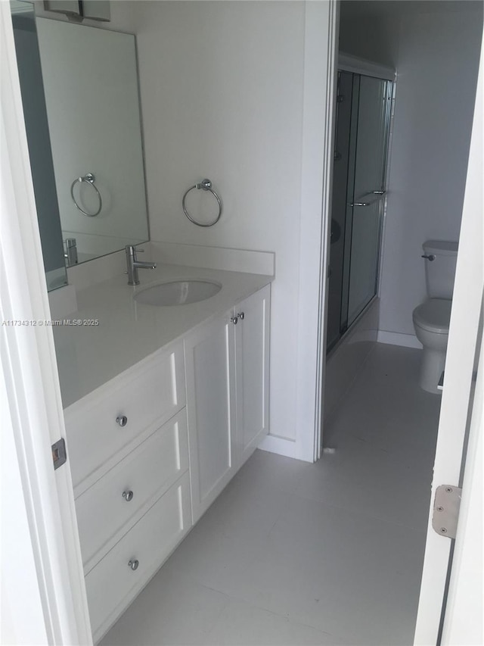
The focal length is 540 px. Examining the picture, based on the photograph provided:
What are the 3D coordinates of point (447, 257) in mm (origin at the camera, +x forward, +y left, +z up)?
(3367, -1269, 407)

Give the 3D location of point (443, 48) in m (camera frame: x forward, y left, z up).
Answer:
(3.16, -1.17, 1.59)

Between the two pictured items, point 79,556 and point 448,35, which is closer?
point 79,556

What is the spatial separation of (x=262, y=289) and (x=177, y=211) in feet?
1.75

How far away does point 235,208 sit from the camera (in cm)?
229

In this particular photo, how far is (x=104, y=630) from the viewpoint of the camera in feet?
5.07

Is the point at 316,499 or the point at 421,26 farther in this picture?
the point at 421,26

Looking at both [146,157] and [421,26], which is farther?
[421,26]

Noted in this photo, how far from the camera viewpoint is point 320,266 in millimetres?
2217

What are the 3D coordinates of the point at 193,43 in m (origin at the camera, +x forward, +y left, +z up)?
(2.13, 0.19, 1.09)

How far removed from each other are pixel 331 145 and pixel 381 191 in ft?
4.93

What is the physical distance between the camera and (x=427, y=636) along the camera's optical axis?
0.81 metres

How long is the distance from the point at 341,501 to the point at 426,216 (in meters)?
2.04

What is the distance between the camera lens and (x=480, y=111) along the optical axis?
58cm

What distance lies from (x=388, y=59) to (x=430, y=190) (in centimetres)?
83

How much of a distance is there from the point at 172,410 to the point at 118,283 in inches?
28.4

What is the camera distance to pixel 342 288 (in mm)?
3145

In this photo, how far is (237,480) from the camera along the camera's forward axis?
2379 mm

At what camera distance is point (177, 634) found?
5.46ft

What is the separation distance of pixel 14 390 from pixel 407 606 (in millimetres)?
1477

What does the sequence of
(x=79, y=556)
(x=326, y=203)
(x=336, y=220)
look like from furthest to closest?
(x=336, y=220) → (x=326, y=203) → (x=79, y=556)

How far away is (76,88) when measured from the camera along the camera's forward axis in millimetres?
2023

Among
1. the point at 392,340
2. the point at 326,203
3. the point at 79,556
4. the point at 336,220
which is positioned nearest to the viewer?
the point at 79,556
